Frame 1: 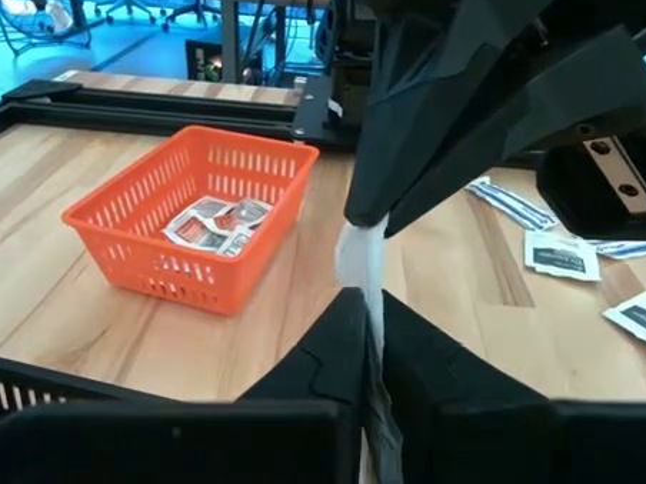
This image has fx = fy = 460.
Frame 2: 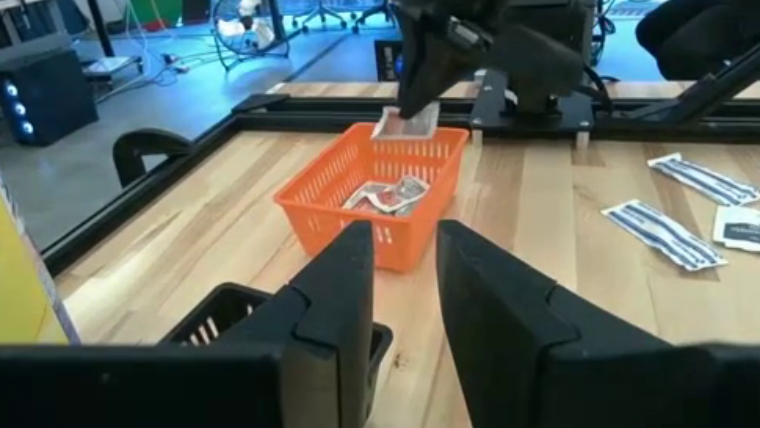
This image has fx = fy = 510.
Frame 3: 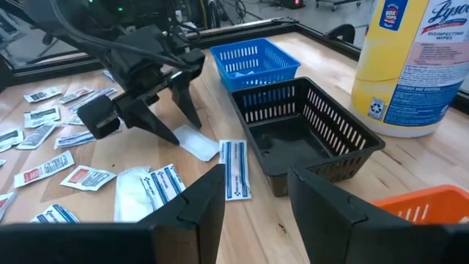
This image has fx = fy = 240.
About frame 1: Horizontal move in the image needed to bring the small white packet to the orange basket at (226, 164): left.
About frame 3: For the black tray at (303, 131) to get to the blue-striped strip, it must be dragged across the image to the left.
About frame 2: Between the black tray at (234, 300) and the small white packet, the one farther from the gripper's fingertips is the small white packet.
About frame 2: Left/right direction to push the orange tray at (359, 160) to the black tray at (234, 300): left.
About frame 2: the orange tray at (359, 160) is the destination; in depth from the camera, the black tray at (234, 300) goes farther
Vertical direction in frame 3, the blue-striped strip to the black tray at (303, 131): up.
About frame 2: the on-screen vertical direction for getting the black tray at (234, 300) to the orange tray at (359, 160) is up
